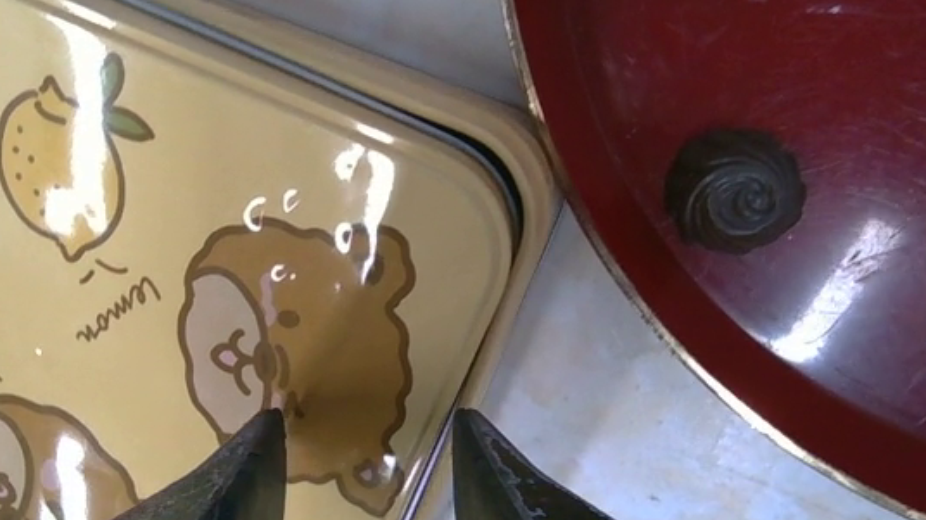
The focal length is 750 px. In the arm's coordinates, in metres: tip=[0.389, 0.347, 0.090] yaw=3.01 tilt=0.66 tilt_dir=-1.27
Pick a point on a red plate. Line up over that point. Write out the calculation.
Red plate: pixel (885, 30)
Going straight down, the gripper lands at: (369, 422)
Error right in the image ≈ 0.095 m
Error up in the image ≈ 0.078 m
Image right, in the arm's axes = (cos(yaw), sin(yaw)) = (cos(3.01), sin(3.01)) = (-0.991, 0.131)
Image up, in the arm's axes = (-sin(yaw), cos(yaw)) = (-0.131, -0.991)
Move = error right * image right + error up * image up = 0.095 * (-0.991, 0.131) + 0.078 * (-0.131, -0.991) = (-0.104, -0.065) m
Goal = tip + move = (0.389, 0.347) + (-0.104, -0.065) = (0.285, 0.282) m
Distance to move = sqrt((-0.104)^2 + (-0.065)^2) = 0.123 m
Lined up before the move (within 0.02 m)? 0.123 >= 0.02, so no
